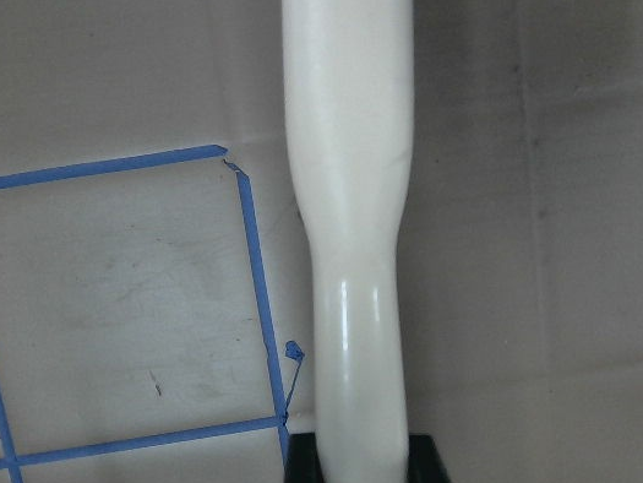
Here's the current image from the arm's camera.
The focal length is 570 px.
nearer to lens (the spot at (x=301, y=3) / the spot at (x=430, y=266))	spot at (x=301, y=3)
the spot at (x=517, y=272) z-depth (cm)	47.8
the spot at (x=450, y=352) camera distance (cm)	48.4
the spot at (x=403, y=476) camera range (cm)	14.0
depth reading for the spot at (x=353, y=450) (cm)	13.9
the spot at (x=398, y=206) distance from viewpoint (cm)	15.3
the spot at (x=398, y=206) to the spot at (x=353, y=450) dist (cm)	6.3
